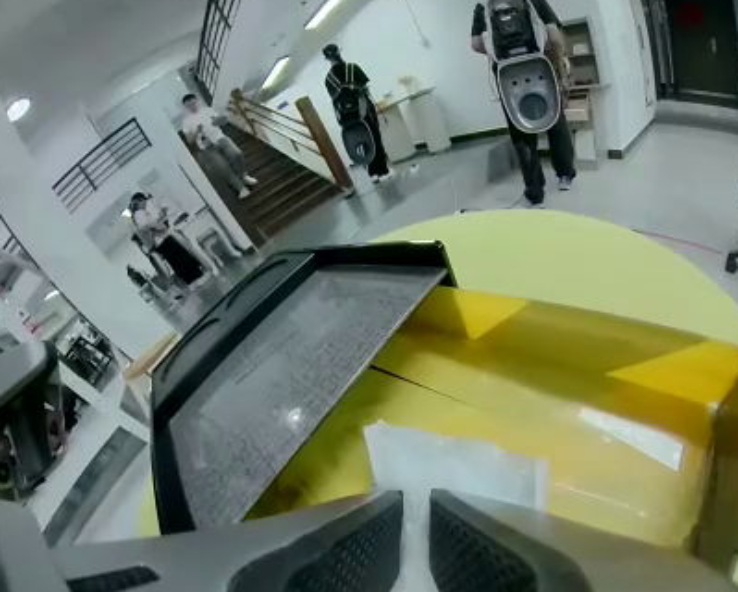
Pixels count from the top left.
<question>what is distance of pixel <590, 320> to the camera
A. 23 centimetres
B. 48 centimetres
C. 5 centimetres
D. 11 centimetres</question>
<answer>D</answer>
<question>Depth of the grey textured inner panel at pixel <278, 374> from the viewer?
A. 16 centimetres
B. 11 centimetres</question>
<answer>A</answer>
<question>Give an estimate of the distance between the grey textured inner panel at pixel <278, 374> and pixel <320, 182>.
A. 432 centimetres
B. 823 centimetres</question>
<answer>A</answer>
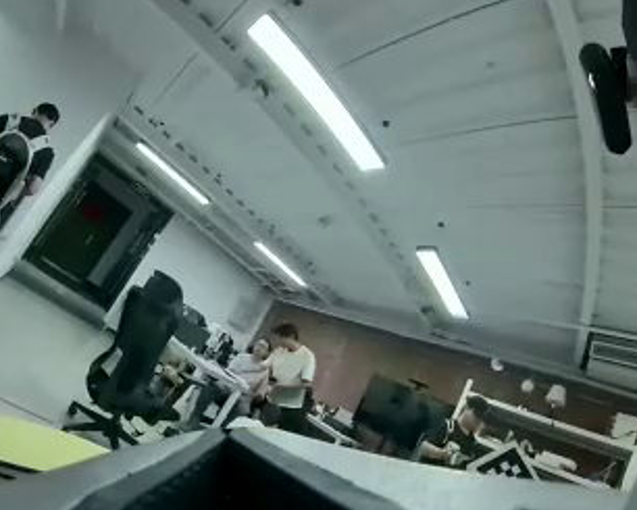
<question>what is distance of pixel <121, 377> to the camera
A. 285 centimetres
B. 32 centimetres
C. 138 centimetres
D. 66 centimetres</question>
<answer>C</answer>
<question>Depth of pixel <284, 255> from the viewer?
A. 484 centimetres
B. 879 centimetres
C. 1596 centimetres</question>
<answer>A</answer>
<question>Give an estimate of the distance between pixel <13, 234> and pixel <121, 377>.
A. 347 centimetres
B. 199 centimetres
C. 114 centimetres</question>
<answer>B</answer>
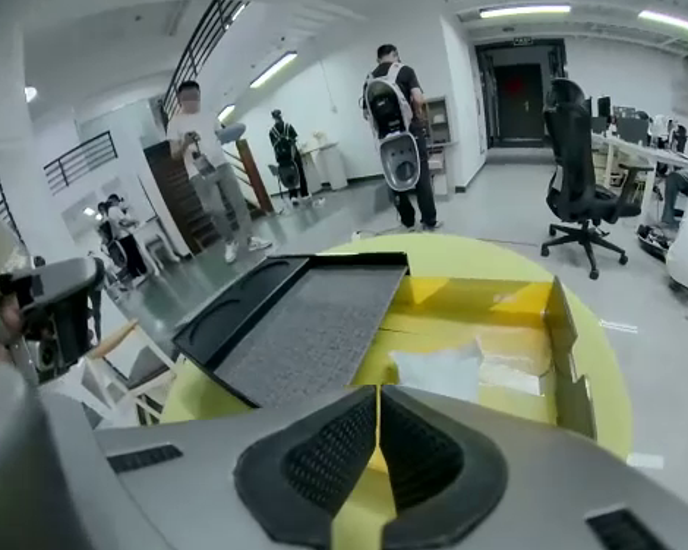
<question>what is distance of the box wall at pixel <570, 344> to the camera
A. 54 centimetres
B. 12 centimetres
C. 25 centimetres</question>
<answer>B</answer>
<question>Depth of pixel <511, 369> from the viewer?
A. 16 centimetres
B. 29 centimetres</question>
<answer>A</answer>
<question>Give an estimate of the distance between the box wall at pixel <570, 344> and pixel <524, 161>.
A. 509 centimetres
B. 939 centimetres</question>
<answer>A</answer>
